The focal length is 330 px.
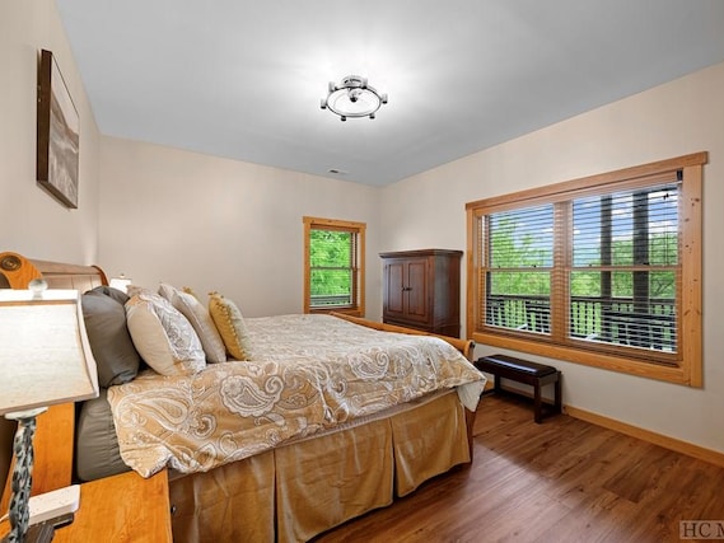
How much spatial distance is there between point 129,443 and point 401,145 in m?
3.50

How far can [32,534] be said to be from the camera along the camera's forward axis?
2.67 feet

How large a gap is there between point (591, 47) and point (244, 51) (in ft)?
7.27

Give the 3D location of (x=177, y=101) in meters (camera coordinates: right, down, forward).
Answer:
(-1.54, -1.42, 2.75)

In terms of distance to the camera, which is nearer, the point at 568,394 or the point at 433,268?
the point at 568,394

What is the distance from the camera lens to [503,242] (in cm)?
384

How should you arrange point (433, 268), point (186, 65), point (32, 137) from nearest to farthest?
1. point (32, 137)
2. point (186, 65)
3. point (433, 268)

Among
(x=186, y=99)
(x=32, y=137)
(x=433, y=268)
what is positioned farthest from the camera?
(x=433, y=268)

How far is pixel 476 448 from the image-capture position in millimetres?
2525

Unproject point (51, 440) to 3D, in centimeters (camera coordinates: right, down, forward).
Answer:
(-105, 57, 111)

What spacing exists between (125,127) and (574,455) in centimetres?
480

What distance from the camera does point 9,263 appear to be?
0.99 metres

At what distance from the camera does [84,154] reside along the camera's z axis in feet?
8.56

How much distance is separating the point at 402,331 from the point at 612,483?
1617mm

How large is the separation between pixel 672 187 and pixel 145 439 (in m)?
3.74

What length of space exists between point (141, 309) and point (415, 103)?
254 centimetres

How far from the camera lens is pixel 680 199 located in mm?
2565

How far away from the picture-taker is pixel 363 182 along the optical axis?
5216mm

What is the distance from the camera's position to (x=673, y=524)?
1.78 metres

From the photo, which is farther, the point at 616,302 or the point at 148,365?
the point at 616,302

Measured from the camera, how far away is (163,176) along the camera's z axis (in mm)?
3676

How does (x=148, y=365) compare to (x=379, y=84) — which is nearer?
(x=148, y=365)

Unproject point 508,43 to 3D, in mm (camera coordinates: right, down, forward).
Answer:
(913, -1424, 2099)
